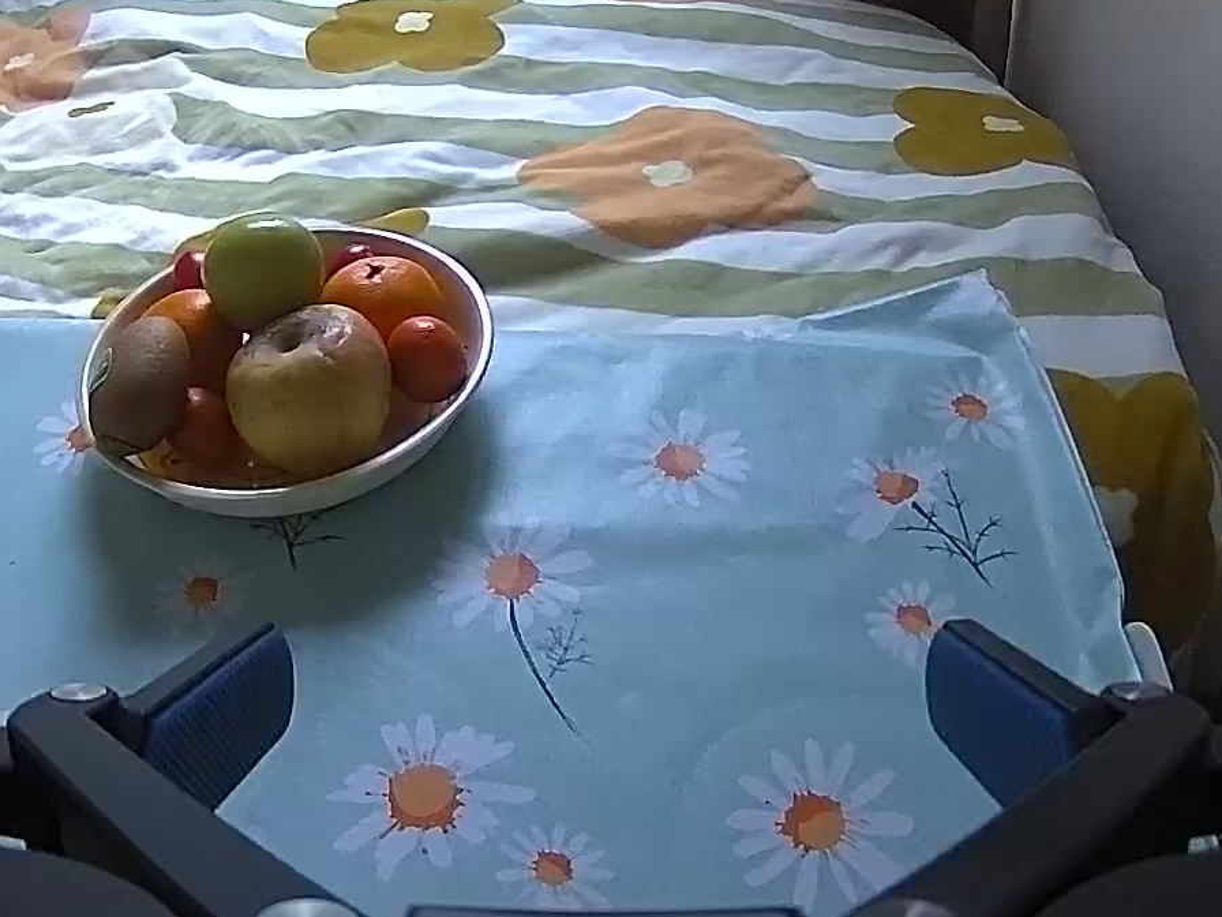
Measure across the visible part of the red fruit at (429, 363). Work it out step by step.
Real size ≈ 3.8 cm
Endpoints: (419, 316), (438, 401)
Size in the image = √((438 − 419)² + (401 − 316)²) = 87 px
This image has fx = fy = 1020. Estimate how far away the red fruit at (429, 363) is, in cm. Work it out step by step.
Distance = focal length × real size / size in the image = 1020 × 3.8 / 87 = 44.6 cm
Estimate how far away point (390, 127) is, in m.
1.082
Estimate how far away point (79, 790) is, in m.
0.071
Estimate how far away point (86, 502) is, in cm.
43.0
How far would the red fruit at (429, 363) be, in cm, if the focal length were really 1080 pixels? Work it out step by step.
Distance = focal length × real size / size in the image = 1080 × 3.8 / 87 = 47.2 cm
